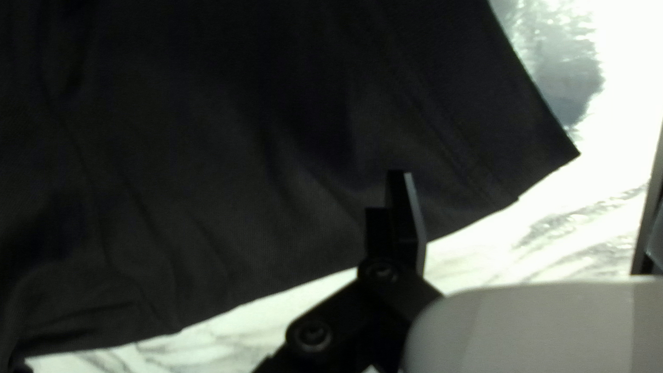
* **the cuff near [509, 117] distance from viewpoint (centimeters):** 16.5
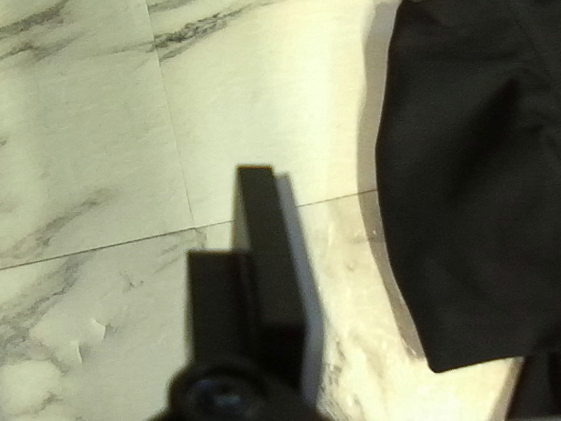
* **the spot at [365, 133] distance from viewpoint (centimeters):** 50.9
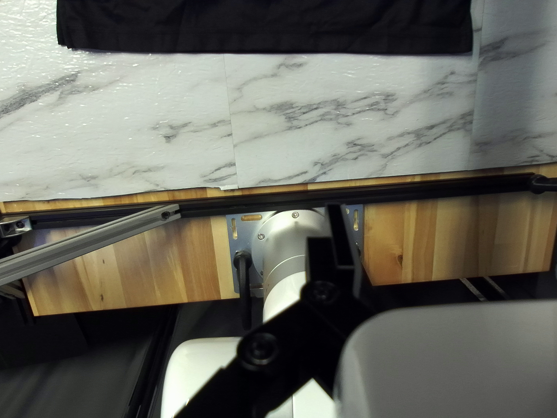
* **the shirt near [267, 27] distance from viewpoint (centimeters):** 47.0
